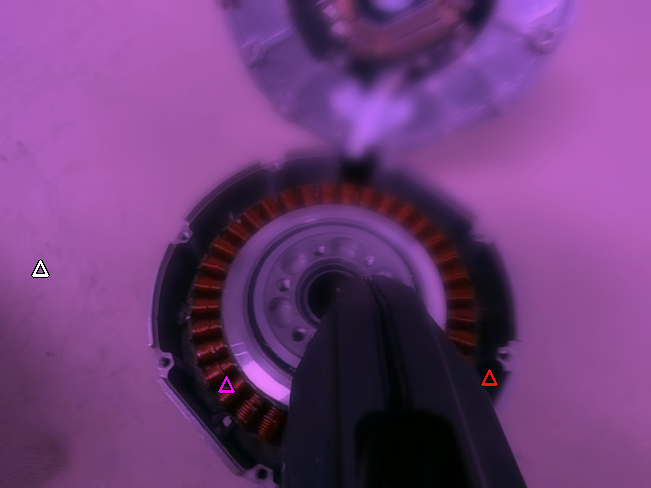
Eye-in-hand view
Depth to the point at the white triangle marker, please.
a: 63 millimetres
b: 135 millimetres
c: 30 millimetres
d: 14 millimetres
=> b
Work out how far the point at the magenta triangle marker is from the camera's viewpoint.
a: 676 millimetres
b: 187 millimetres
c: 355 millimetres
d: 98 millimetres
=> d
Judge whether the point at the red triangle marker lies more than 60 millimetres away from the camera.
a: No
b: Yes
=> b
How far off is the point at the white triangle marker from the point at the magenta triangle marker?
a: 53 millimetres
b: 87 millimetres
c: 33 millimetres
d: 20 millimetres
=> b
